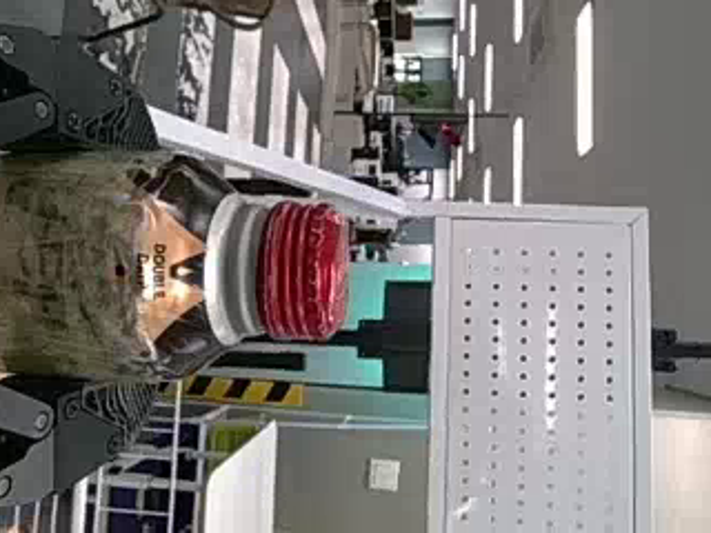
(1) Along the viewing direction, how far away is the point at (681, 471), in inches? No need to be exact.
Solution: 76 in
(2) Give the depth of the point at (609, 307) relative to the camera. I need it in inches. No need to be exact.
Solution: 17 in
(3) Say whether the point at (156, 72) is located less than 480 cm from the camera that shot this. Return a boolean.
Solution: true
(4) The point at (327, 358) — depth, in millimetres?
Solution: 2127 mm
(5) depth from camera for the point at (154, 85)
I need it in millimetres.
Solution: 2423 mm
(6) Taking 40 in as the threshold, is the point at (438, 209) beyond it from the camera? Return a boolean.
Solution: false
